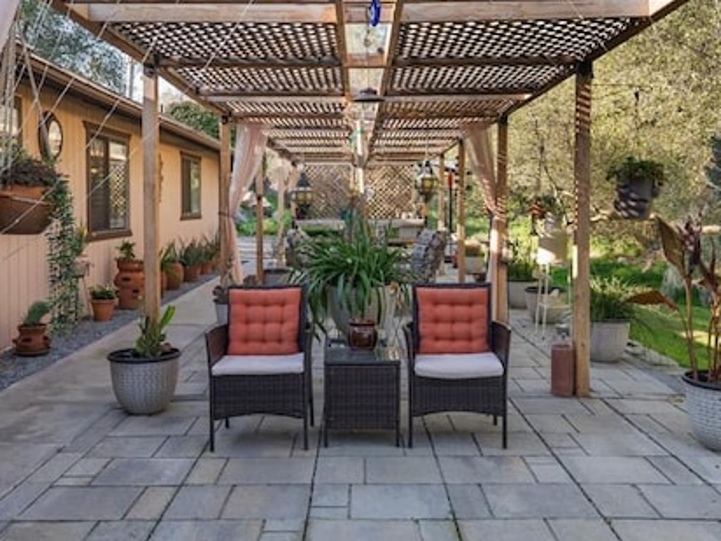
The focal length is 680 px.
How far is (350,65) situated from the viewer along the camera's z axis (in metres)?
5.17

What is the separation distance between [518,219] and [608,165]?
682cm

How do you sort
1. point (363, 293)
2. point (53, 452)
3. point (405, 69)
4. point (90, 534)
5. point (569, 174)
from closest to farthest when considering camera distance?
point (90, 534), point (53, 452), point (363, 293), point (405, 69), point (569, 174)

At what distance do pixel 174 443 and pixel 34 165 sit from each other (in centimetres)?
166

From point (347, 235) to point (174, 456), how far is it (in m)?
1.94

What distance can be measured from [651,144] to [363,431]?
5.25 metres

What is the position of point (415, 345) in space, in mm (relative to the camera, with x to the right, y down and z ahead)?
(326, 442, 4082)

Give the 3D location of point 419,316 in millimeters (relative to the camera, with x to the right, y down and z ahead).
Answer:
(352, 270, 4135)

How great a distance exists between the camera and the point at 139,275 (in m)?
8.49

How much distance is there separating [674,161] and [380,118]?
3.37 metres

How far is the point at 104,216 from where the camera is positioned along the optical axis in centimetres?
833

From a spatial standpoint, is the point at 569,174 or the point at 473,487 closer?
the point at 473,487

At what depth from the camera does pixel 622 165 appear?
5284mm

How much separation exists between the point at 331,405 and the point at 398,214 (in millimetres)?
15391

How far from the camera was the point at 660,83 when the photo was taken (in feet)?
22.9

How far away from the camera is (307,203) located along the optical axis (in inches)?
461

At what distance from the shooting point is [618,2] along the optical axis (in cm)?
373

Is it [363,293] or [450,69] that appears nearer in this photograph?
[363,293]

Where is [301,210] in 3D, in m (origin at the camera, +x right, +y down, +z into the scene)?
(-1.05, -1.08, 12.23)

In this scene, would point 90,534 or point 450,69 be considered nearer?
point 90,534

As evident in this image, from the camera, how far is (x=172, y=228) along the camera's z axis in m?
11.0

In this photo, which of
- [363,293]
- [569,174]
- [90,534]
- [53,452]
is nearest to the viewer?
[90,534]

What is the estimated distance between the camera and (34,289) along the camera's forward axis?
6.44 metres
